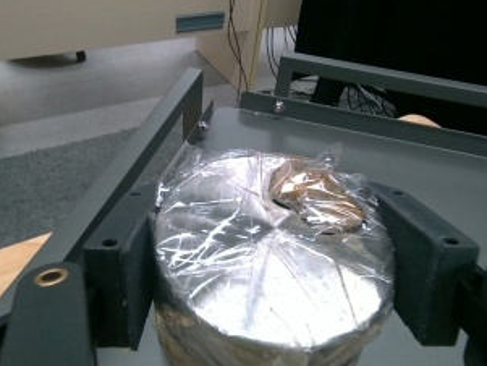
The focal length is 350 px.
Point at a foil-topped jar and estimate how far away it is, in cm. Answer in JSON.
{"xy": [275, 251], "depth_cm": 7.6}
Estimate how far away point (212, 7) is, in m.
1.456
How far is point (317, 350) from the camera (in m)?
0.065
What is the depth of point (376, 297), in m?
0.070
